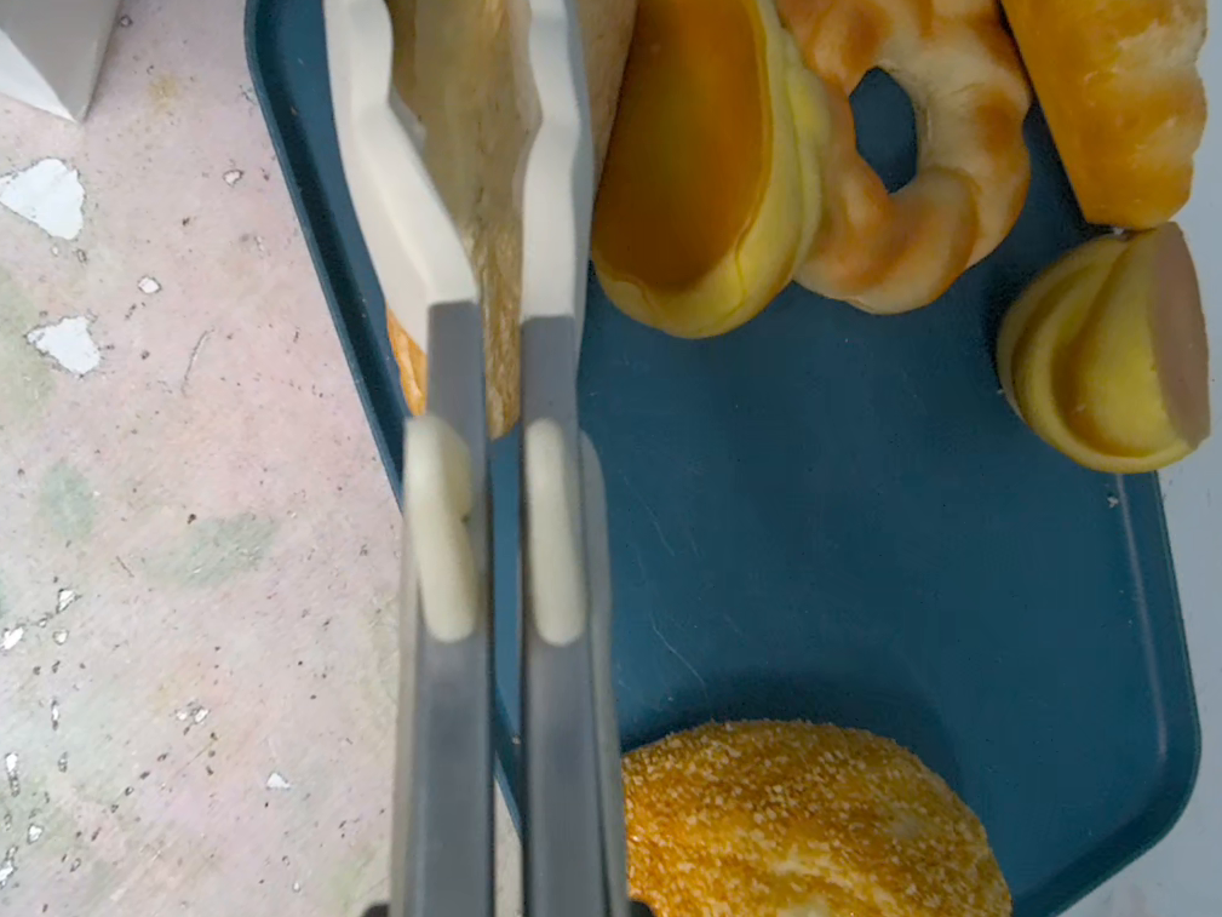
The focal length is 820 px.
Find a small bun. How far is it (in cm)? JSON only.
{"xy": [1113, 349], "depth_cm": 23.5}
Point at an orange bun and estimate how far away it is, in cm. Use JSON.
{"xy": [698, 145], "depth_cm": 19.3}
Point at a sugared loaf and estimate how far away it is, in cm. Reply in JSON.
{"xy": [810, 888], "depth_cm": 22.8}
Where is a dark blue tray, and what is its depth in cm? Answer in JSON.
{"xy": [822, 537], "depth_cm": 28.0}
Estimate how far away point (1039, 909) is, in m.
0.320
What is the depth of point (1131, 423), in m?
0.236
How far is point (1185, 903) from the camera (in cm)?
36.0
